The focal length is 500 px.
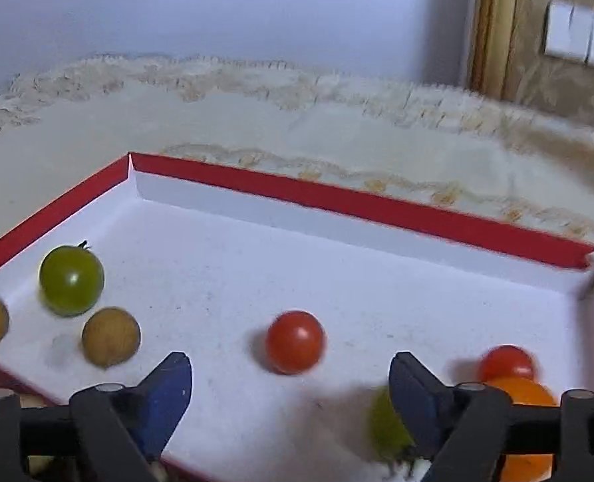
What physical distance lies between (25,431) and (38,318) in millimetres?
179

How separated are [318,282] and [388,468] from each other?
0.12 m

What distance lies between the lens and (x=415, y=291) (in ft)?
0.87

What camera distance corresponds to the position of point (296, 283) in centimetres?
26.7

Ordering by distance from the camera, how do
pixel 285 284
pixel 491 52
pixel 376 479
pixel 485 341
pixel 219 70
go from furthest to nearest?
pixel 491 52 > pixel 219 70 > pixel 285 284 > pixel 485 341 > pixel 376 479

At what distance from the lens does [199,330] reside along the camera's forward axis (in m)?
0.23

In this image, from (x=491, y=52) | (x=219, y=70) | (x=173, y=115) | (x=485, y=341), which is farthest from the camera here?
(x=491, y=52)

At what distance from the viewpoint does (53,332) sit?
0.23m

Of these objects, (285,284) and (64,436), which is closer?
(64,436)

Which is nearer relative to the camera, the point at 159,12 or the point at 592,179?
the point at 592,179

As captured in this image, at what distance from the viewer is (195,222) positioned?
1.036 ft

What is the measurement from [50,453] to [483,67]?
0.87 metres

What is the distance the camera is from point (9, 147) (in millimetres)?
435

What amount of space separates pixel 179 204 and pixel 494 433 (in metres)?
0.29

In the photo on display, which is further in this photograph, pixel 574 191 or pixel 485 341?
pixel 574 191

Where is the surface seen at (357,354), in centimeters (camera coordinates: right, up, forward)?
(2.8, -5.3, 22.7)

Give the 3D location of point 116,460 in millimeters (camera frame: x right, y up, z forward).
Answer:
(-27, -33, 66)

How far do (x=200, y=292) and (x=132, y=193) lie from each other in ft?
0.39

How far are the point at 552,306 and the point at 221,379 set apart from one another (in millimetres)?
183

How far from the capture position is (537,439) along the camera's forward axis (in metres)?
0.08

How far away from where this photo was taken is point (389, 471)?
174 mm

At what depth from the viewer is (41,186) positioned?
14.37 inches

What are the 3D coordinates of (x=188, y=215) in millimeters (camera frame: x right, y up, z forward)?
(-72, 17, 324)
